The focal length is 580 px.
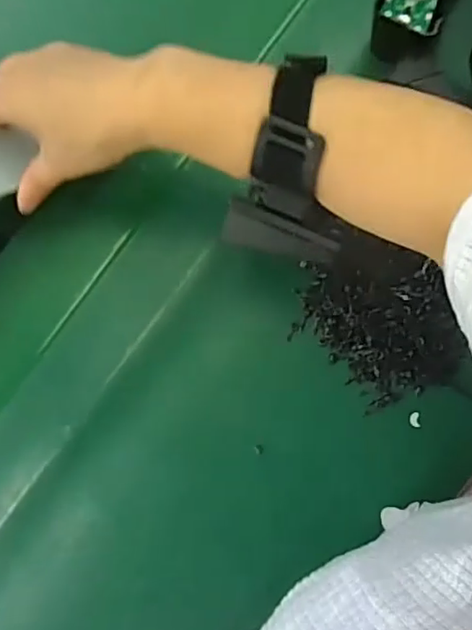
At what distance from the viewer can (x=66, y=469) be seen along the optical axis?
406mm

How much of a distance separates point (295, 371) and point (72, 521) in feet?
0.632

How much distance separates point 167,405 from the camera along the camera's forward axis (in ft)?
1.345

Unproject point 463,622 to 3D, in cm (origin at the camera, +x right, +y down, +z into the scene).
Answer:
(8.0, 10.8, 18.7)

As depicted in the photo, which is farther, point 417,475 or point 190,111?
point 417,475

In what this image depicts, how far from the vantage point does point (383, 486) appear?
391 millimetres

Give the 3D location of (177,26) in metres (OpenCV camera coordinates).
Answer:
(-0.045, -0.223, 0.500)

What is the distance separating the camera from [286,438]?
40.4 cm

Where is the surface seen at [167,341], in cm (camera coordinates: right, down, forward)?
(-4.8, 2.1, 41.3)

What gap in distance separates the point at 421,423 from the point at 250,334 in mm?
136

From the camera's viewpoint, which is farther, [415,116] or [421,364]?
[421,364]

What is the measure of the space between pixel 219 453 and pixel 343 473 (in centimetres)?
9.0

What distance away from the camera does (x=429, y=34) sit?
1.319 feet

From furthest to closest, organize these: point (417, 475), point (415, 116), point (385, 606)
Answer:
1. point (417, 475)
2. point (415, 116)
3. point (385, 606)

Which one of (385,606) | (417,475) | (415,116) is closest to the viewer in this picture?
(385,606)

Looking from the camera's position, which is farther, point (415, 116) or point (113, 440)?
point (113, 440)

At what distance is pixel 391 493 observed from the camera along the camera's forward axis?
1.277 feet

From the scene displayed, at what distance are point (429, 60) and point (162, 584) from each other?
0.403 metres

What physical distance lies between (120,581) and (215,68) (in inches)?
13.11

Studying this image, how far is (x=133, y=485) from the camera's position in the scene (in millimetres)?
406

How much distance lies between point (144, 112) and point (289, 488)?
25.3 centimetres

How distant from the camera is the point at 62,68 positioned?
0.334m

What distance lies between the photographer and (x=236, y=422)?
1.334ft
